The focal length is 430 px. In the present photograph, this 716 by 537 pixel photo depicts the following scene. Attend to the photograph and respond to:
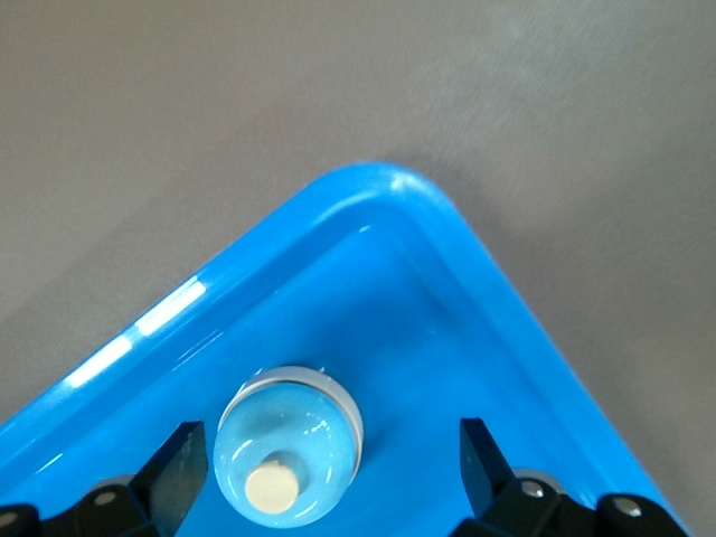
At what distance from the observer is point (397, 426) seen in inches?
7.79

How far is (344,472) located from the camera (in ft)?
0.560

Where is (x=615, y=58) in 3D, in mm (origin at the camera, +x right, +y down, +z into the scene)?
(105, -87, 177)

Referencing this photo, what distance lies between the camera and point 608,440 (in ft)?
0.535

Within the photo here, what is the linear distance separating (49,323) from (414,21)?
212 millimetres

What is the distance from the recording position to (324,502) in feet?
0.550

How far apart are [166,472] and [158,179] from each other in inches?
4.93

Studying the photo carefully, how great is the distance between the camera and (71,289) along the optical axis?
0.648 ft

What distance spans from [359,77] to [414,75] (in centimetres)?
2.3

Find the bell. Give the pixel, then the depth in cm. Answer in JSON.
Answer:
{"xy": [289, 449], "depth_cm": 16.2}

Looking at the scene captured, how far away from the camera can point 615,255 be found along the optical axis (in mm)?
186

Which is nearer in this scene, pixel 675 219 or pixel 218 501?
pixel 675 219

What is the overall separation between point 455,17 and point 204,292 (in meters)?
0.150

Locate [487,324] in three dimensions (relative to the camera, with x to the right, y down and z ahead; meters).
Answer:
(0.048, 0.021, 0.163)

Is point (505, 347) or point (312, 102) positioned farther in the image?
point (312, 102)

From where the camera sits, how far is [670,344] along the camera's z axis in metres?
0.190

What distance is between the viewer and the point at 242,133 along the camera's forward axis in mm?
187
